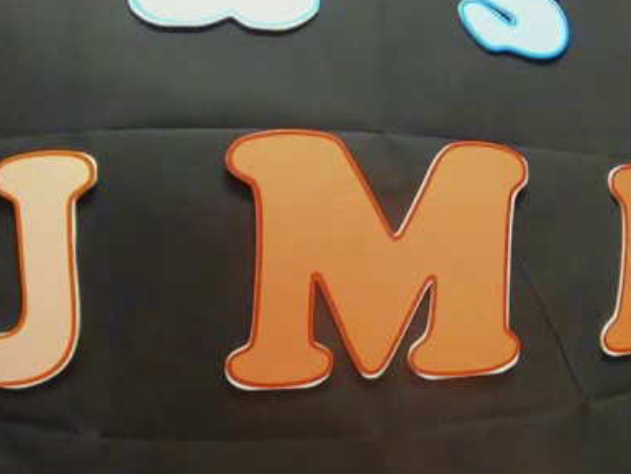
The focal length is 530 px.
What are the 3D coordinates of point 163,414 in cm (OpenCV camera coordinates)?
(-12.0, 16.1, 38.5)

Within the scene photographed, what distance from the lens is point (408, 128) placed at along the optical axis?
429 millimetres

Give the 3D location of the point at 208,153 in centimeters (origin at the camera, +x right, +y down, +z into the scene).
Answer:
(-8.2, -7.5, 40.0)

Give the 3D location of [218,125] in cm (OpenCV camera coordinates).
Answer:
(-7.4, -10.1, 40.0)

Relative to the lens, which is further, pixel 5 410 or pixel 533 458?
pixel 533 458

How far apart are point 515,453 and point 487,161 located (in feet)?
1.012

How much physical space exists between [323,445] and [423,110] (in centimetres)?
33.3

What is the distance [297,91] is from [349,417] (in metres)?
0.309

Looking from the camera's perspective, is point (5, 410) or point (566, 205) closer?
point (5, 410)

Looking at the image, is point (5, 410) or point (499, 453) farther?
point (499, 453)

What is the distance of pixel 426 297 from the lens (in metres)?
0.421

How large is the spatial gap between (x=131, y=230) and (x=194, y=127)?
105mm

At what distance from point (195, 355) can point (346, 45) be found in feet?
1.047

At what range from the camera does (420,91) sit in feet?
1.428

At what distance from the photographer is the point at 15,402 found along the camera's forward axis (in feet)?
1.192

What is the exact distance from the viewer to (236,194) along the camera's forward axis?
40.4 cm

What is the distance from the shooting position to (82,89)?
0.384 meters

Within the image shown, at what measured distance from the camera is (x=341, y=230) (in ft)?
1.339

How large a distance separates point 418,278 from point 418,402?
123mm

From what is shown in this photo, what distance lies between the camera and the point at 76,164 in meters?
0.380

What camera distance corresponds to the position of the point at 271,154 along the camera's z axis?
1.320ft
